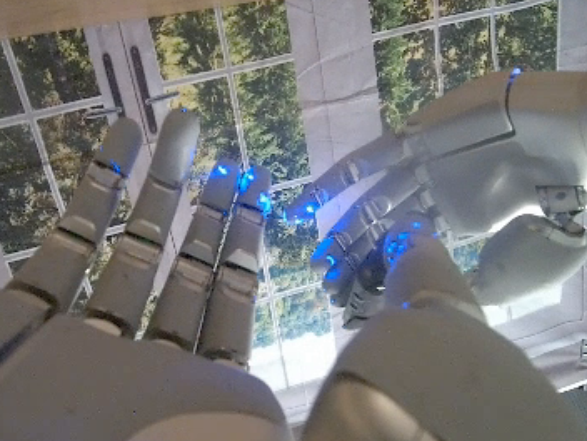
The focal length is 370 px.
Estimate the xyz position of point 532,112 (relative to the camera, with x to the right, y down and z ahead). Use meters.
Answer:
(0.121, -0.051, 0.229)

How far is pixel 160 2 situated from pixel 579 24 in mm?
789

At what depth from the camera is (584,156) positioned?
22.4cm

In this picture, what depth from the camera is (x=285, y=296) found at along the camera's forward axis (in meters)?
0.732

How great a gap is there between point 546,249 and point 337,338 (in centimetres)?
59.0

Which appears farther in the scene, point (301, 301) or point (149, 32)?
point (301, 301)

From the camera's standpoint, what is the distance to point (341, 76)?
702mm

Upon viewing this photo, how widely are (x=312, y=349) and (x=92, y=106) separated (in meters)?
0.587

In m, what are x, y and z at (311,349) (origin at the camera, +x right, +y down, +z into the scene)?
(0.030, 0.247, 0.770)

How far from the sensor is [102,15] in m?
0.508

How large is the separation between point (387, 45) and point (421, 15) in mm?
76

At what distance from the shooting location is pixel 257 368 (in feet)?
2.418

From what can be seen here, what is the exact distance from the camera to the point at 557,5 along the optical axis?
0.836 metres

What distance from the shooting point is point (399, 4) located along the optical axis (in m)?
0.721

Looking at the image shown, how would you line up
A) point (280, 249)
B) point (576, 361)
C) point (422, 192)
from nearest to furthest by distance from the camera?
point (422, 192) → point (280, 249) → point (576, 361)

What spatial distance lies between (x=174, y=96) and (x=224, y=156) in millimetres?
122

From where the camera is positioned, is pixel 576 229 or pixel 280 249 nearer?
pixel 576 229

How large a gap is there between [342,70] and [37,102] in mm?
510

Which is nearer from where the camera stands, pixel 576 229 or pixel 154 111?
pixel 576 229

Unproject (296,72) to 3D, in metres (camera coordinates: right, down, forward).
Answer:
(-0.003, -0.231, 0.671)

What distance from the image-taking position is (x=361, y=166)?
27.8 centimetres

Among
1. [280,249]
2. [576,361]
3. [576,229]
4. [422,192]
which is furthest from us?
[576,361]

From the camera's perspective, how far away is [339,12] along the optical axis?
684mm
